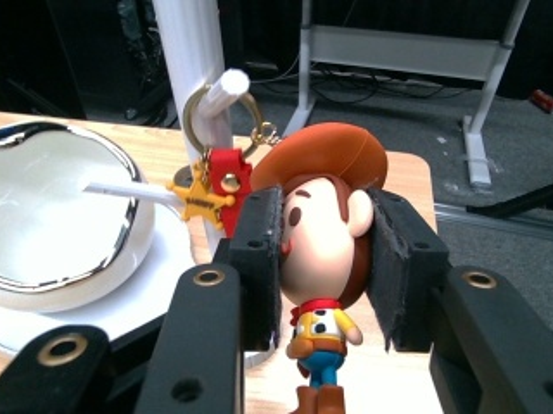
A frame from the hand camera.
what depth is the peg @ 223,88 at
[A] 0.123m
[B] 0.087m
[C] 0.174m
[A] 0.123m
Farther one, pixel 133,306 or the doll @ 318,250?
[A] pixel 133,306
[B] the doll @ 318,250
[A] pixel 133,306
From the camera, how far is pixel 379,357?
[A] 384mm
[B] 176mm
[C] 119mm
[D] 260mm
[D] 260mm
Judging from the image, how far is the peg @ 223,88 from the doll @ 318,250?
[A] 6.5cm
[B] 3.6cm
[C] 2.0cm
[A] 6.5cm
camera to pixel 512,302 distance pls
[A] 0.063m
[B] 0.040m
[A] 0.063m
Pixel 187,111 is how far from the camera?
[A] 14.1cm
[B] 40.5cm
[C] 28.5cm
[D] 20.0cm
[A] 14.1cm
